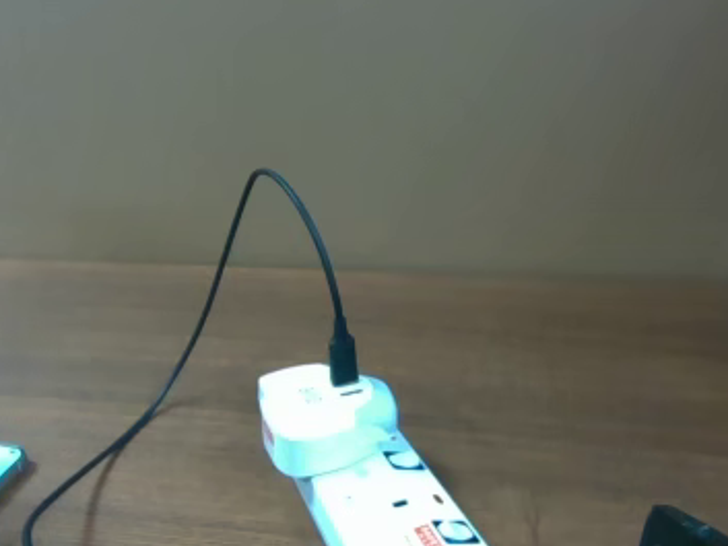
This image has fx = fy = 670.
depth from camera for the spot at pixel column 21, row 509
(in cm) About 34.5 cm
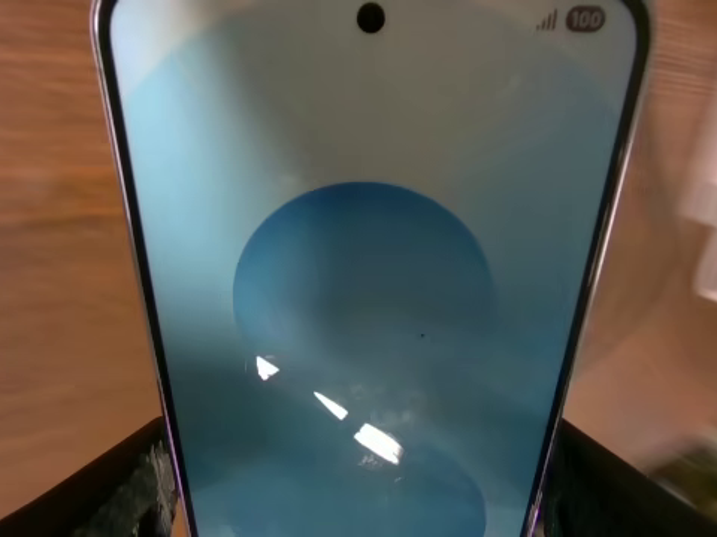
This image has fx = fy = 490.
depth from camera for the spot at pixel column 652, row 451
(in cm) About 56.4 cm
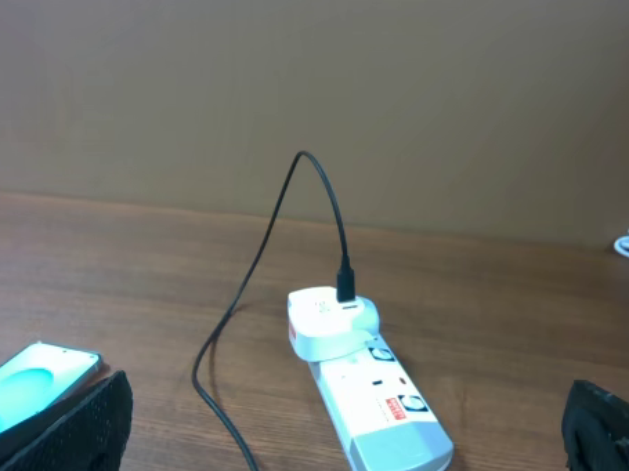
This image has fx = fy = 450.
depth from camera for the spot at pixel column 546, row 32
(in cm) About 50.1 cm
